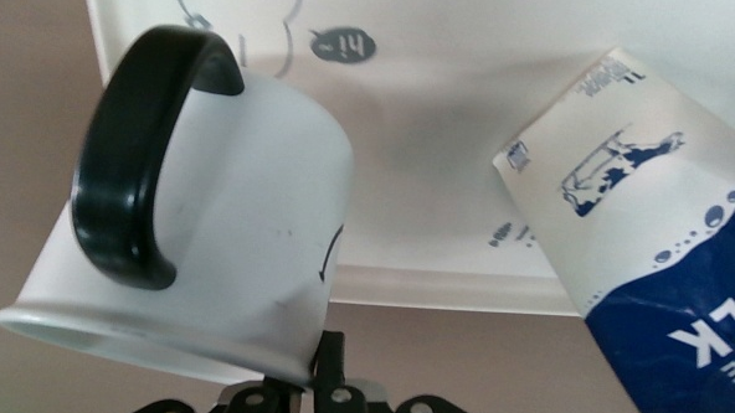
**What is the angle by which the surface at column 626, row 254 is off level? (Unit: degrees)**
78 deg

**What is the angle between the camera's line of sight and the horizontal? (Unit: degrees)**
57 deg

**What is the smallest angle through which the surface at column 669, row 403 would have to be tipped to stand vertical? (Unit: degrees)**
36 deg

